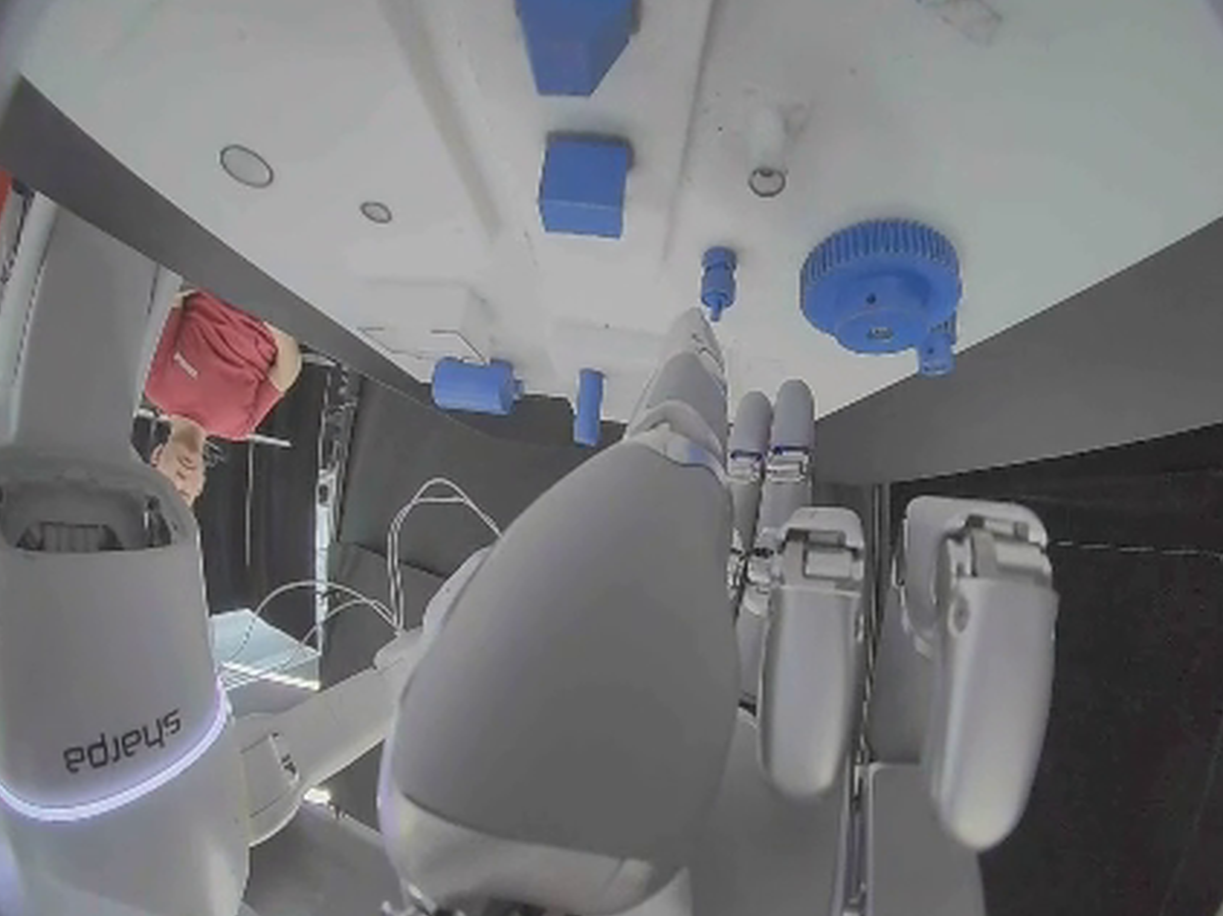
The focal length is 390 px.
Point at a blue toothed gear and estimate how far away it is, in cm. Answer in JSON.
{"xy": [876, 285], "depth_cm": 11.4}
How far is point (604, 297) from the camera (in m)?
0.179
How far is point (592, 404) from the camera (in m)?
0.241
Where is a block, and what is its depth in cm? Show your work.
Position in the image: (586, 181)
Endpoints: (578, 232), (589, 137)
Size in the image = √((589 − 578)² + (232 − 137)²) = 96 px
True size ≈ 2.1 cm
Distance = focal length × true size / size in the image = 390 × 2.1 / 96 = 8.5 cm
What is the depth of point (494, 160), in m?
0.107
